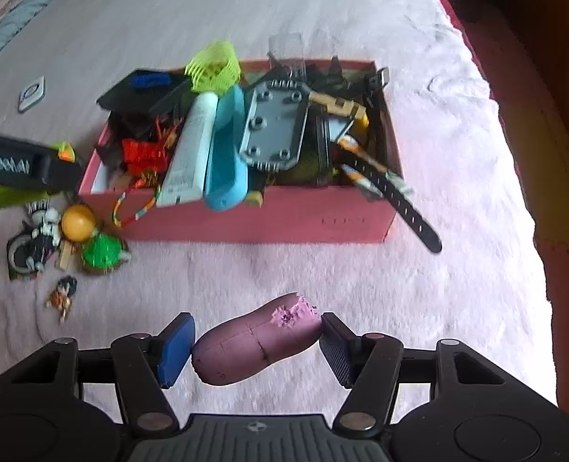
If I'm looking through this camera, how far away is the surface at column 368, row 282?
30.6 centimeters
Estimate the real-world distance between the surface at column 174, row 214 and the surface at column 519, row 36.
182.1 centimeters
What depth would a depth sensor at the camera report for the surface at column 465, row 60?
46.7 centimeters
Depth check: is the surface at column 519, row 36 in front of the surface at column 42, row 133 from the camera's point of view?
no
Depth to the surface at column 174, row 214, please.
29.0 centimeters
